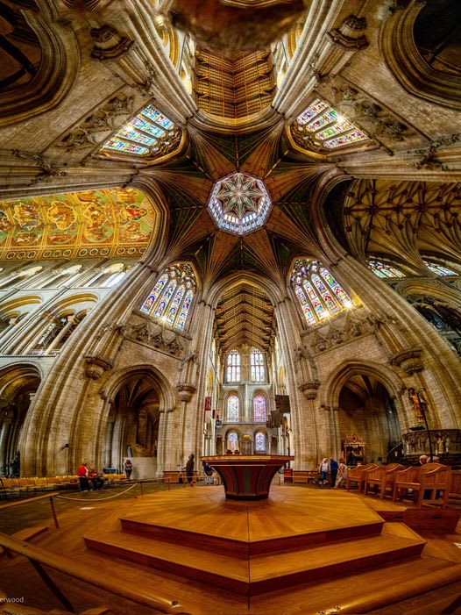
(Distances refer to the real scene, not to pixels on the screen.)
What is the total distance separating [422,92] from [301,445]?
1585 centimetres

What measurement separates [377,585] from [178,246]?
63.1 ft

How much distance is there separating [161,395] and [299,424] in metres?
8.19

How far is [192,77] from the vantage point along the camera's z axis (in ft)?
54.1

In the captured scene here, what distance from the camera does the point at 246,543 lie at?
2.26 metres

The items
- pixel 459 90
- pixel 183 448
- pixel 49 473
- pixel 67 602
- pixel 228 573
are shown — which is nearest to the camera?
pixel 67 602

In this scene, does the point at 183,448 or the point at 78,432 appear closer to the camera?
the point at 78,432

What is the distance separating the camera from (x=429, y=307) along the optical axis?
17.0 m

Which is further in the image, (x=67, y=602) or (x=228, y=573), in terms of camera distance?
(x=228, y=573)

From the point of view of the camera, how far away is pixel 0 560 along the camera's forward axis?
8.94 feet

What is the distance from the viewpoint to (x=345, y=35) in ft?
27.5

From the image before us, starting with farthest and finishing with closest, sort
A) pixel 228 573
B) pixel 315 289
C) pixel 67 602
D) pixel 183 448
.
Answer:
pixel 315 289 → pixel 183 448 → pixel 228 573 → pixel 67 602

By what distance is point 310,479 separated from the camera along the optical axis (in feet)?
42.7

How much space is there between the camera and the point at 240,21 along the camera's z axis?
358 centimetres

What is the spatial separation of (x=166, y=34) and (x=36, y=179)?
8.83 metres

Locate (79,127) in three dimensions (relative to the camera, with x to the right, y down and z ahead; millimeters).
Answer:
(-5170, -6144, 9492)

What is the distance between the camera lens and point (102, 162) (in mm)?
11961

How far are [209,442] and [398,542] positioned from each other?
75.4ft

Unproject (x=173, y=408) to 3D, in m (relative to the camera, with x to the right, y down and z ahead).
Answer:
(-3.28, 5.86, 16.12)

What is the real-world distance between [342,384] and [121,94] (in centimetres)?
1691

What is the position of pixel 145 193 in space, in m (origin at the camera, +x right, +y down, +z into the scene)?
(-5.47, -7.37, 17.95)

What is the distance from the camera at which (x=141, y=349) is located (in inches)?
636
